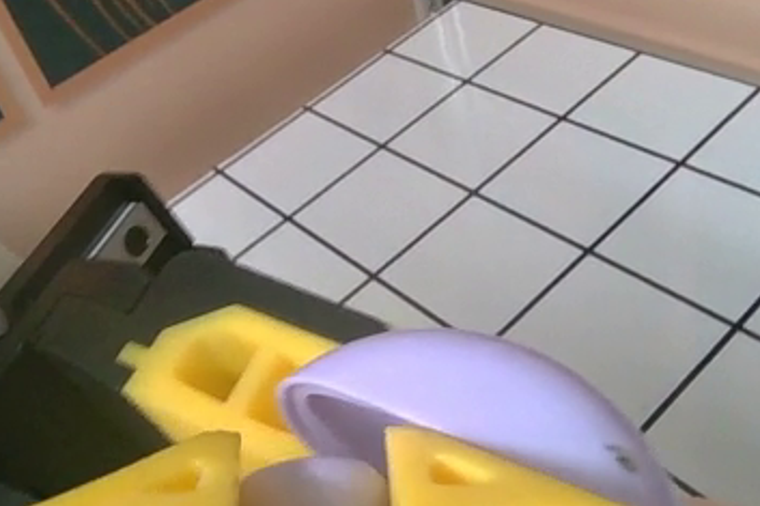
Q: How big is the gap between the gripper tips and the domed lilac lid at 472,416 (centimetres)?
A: 1.8 cm
